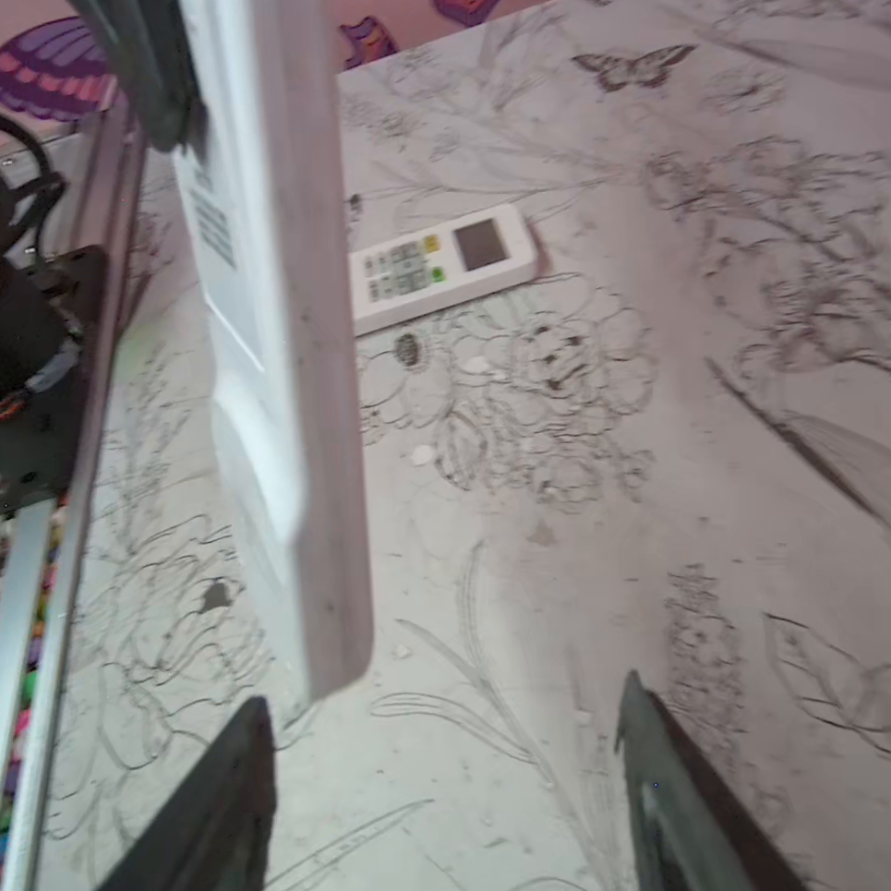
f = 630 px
**Within 40 millimetres, is the end effector aimed at the white remote control located at (463, 258)? Reply YES or NO.**
YES

**In the direction the gripper is pointing, how far off is the white remote control located at (463, 258)? Tell me briefly.**
291 millimetres forward.

